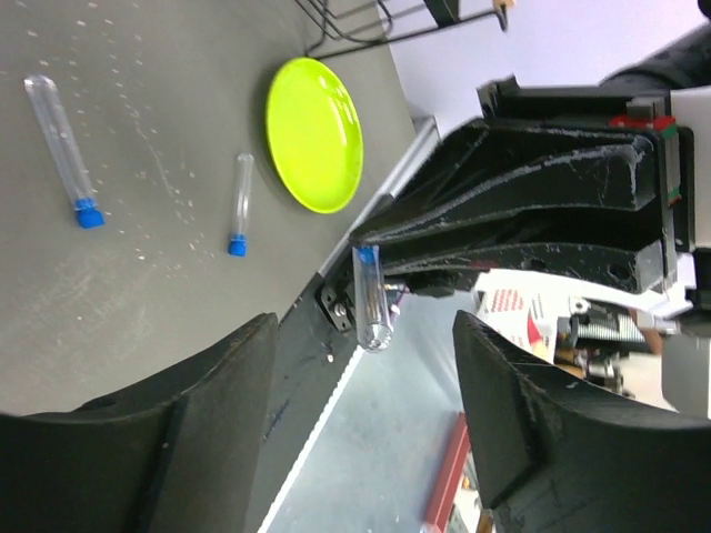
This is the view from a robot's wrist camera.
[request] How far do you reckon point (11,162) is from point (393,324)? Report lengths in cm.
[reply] 45.4cm
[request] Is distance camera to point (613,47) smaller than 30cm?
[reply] no
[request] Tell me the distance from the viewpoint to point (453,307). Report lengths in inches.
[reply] 31.1in
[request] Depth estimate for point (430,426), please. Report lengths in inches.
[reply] 27.7in
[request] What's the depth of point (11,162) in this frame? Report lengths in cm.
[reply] 23.4cm
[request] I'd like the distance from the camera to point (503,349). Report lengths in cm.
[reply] 10.6cm
